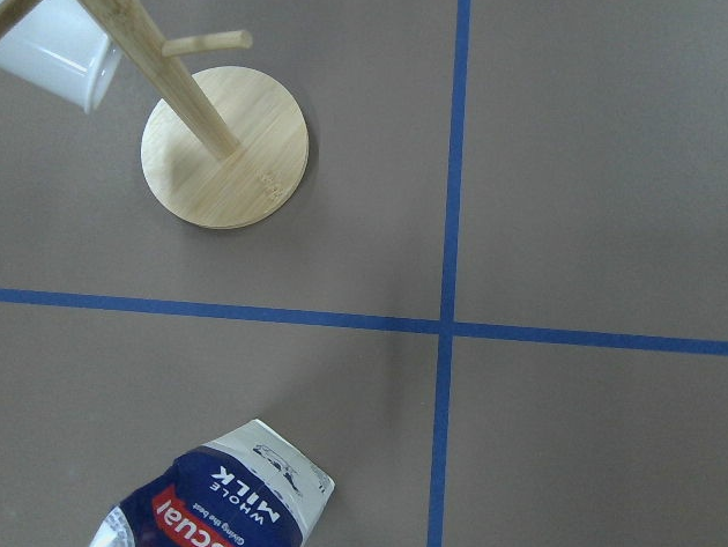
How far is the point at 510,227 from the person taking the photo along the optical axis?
1.312 ft

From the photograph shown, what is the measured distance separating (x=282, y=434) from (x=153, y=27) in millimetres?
271

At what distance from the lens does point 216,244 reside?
1.356ft

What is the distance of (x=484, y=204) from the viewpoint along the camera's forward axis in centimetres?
40.4

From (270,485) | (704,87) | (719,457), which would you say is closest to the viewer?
(270,485)

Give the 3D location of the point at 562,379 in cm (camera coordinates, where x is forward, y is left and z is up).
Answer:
(38.1, -14.1, -7.6)

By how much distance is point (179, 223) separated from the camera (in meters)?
0.418

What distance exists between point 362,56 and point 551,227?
0.200 metres

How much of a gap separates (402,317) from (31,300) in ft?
0.943

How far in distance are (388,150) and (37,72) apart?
0.233 metres

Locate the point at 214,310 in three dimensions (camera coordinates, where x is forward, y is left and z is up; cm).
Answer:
(40.6, 11.3, -2.8)

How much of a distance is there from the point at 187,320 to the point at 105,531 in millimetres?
228

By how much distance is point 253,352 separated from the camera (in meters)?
0.399

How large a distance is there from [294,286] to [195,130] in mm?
129

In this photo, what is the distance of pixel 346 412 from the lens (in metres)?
0.388

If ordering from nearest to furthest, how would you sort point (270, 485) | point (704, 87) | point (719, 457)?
point (270, 485), point (719, 457), point (704, 87)

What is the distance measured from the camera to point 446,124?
16.34 inches

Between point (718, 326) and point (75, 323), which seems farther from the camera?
point (75, 323)

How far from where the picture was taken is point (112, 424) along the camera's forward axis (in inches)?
15.68

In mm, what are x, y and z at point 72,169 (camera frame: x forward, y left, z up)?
(431, 234, 83)

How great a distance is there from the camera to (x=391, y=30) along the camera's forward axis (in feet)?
1.410

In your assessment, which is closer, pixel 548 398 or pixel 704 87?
pixel 548 398

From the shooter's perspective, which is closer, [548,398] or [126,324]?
[548,398]
